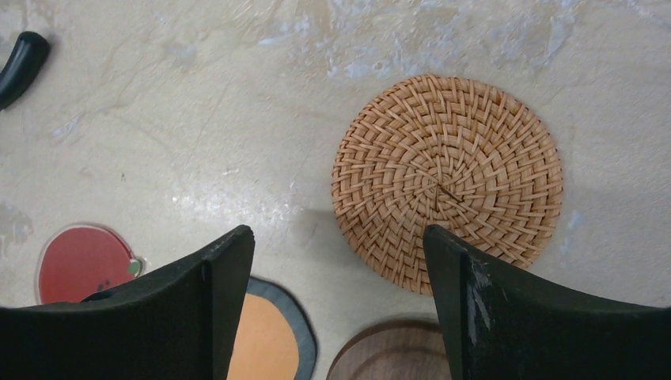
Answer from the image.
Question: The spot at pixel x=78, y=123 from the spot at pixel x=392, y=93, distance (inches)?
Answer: 7.5 inches

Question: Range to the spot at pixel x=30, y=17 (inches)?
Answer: 8.3 inches

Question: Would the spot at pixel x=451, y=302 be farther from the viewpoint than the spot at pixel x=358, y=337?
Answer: no

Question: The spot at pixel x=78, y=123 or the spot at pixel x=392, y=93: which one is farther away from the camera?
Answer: the spot at pixel x=78, y=123

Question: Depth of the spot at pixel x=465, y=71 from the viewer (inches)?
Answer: 6.0 inches

